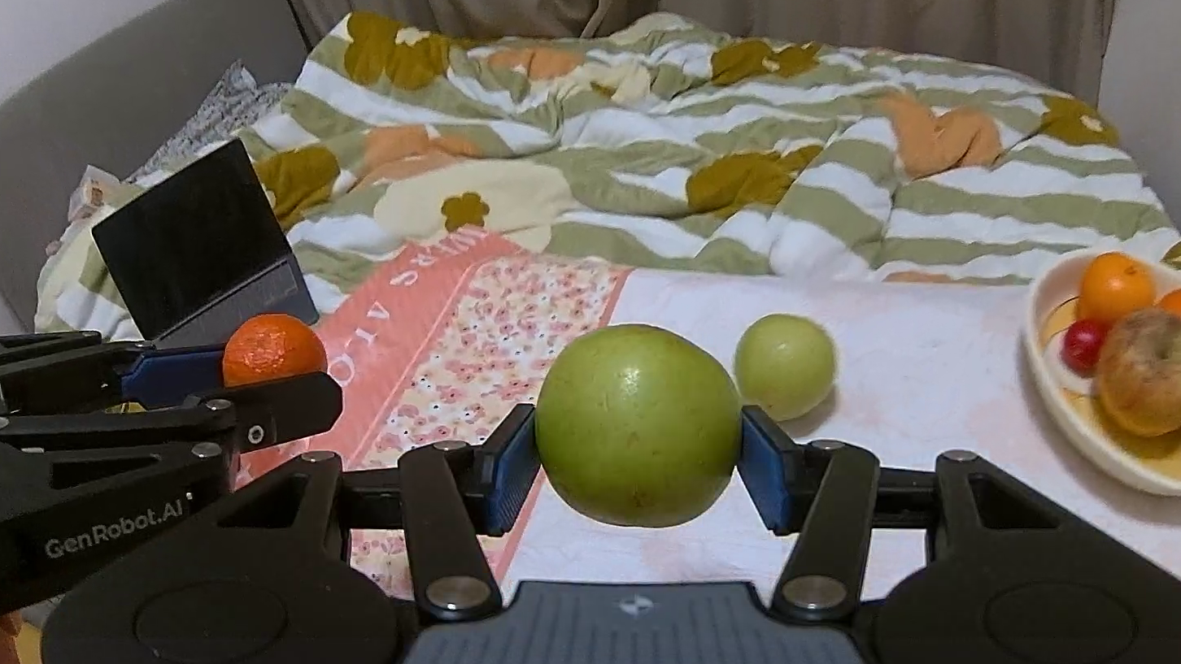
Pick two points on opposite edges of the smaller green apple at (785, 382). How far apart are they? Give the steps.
True size ≈ 5.5 cm
Opposite edges: (785, 314), (785, 422)
Size in pixels = 422 − 314 = 108 px
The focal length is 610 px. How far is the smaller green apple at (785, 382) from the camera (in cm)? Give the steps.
Distance from the camera = focal length × true size / size in pixels = 610 × 5.5 / 108 = 31.1 cm
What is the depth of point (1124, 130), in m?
0.97
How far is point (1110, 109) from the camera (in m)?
1.02
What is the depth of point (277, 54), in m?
1.38
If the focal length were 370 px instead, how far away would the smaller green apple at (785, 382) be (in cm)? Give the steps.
Distance from the camera = focal length × true size / size in pixels = 370 × 5.5 / 108 = 18.8 cm
